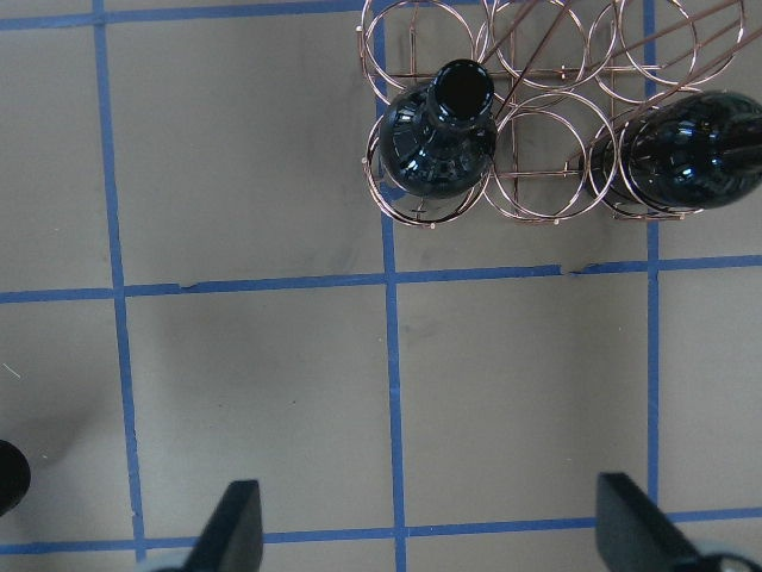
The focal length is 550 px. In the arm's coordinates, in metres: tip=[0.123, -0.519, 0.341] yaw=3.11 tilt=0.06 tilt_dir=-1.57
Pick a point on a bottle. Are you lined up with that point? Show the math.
Bottle: at (422, 161)
Where the gripper would land: (399, 339)
Offset right in the picture ≈ 0.011 m
Offset up in the picture ≈ 0.126 m
Picture right, in the arm's axes = (cos(yaw), sin(yaw)) = (cos(3.11), sin(3.11)) = (-1.000, 0.032)
Picture up, in the arm's axes = (-sin(yaw), cos(yaw)) = (-0.032, -1.000)
Move = offset right × picture right + offset up × picture up = 0.011 × (-1.000, 0.032) + 0.126 × (-0.032, -1.000) = (-0.015, -0.126) m
Goal = tip + move = (0.123, -0.519) + (-0.015, -0.126) = (0.108, -0.645) m
Distance to move = √((-0.015)² + (-0.126)²) = 0.127 m
Lined up (within 0.02 m)? 0.127 ≥ 0.02, so no
